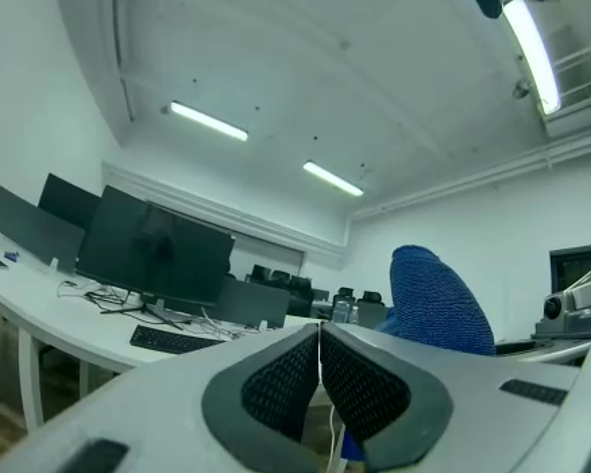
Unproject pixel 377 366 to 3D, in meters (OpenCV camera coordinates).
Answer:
(0.031, 0.052, 0.070)

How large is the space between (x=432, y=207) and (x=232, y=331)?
350.6 centimetres

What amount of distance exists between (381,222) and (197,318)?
3.853 meters

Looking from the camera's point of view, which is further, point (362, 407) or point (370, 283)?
point (370, 283)

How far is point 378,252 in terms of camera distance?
12.599ft

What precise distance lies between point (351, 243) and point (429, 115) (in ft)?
10.227

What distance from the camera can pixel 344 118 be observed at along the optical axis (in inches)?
103.74

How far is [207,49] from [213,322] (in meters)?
3.092

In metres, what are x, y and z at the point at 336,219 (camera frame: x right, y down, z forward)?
(0.959, -0.391, 4.670)

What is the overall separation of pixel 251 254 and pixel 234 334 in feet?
11.146

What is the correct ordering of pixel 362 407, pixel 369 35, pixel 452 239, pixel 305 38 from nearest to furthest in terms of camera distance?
pixel 362 407 < pixel 369 35 < pixel 305 38 < pixel 452 239

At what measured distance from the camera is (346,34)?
151.5 cm

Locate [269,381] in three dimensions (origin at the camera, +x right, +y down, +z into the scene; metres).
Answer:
(-0.012, 0.061, 0.076)

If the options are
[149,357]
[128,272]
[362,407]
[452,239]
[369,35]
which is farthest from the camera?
[452,239]

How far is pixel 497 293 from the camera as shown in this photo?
1832mm

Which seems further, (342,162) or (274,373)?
(342,162)

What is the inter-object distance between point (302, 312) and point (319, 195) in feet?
8.924

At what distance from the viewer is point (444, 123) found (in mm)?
2117

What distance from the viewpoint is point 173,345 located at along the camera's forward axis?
0.576 metres

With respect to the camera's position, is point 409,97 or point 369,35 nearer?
point 369,35

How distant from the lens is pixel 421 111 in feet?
6.889

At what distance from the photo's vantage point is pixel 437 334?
0.306 feet

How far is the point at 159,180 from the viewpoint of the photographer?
3.199 meters
